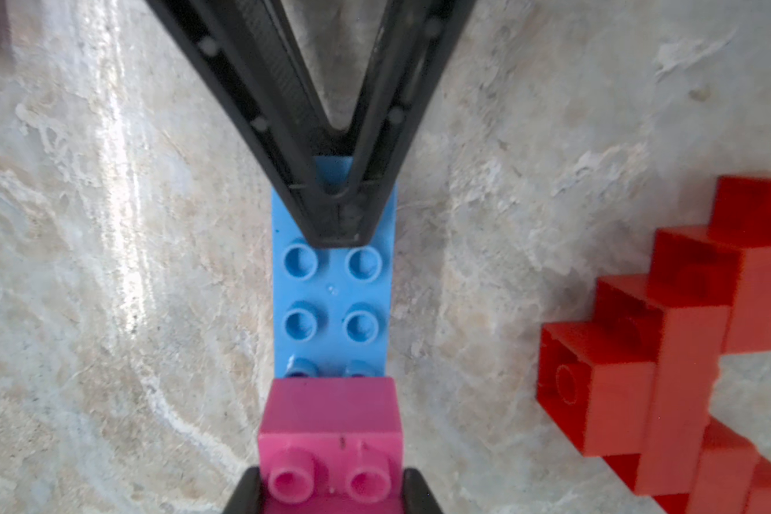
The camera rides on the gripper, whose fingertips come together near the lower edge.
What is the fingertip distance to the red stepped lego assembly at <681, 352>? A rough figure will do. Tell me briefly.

About 11 centimeters.

